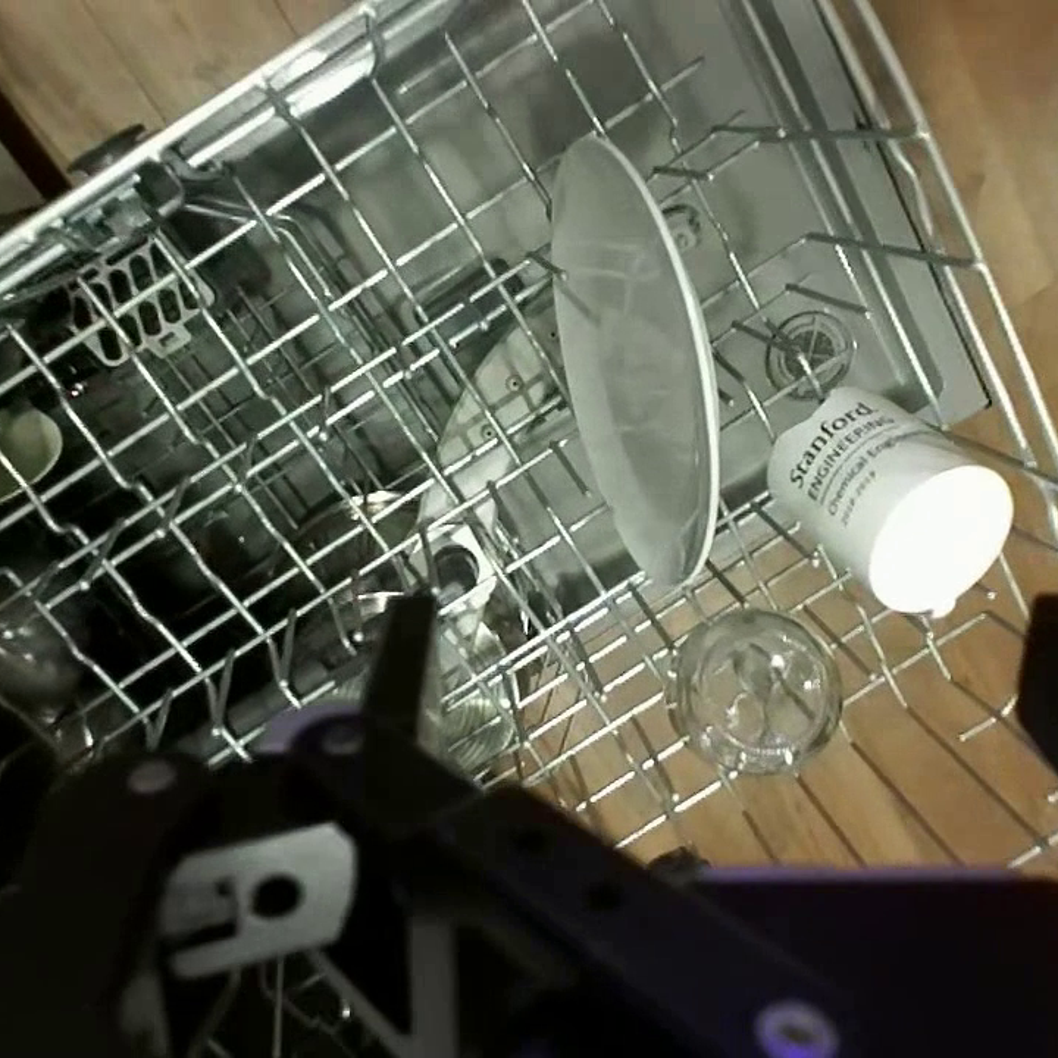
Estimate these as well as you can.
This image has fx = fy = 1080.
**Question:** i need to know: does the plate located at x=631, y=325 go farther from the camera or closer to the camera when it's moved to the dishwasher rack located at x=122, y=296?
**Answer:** farther

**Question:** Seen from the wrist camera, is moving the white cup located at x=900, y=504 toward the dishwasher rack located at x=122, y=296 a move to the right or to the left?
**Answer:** left

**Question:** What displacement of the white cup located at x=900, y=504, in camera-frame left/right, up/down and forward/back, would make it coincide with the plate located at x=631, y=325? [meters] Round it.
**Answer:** 0.13 m left, 0.08 m up, 0.03 m back

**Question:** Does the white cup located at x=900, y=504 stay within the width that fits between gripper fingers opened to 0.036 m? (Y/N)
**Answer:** N

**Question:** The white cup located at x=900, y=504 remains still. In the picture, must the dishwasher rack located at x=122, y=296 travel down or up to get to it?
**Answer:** down

